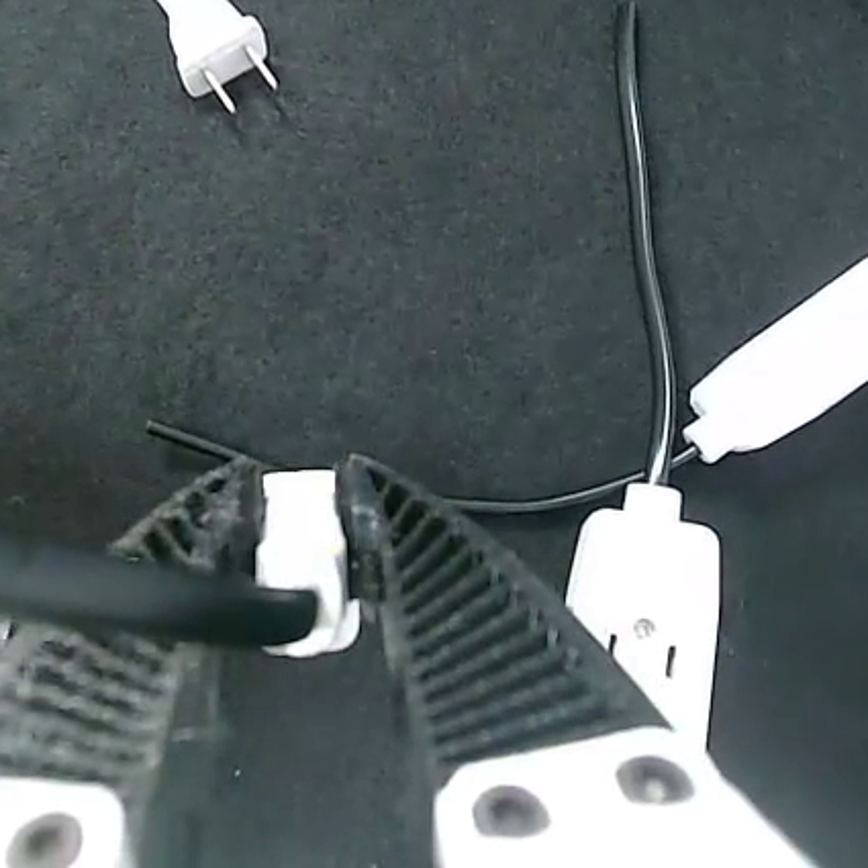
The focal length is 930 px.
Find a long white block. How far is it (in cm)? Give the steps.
Location: (815, 356)
Opposite edges: (775, 321), (834, 404)
Size in the image = sqrt((834 - 775)^2 + (404 - 321)^2) = 102 px
True size: about 2.1 cm
Depth = focal length * true size / size in the image = 930 * 2.1 / 102 = 19.1 cm
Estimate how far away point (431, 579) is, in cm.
10.6
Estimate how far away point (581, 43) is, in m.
0.247
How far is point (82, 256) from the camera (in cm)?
23.4
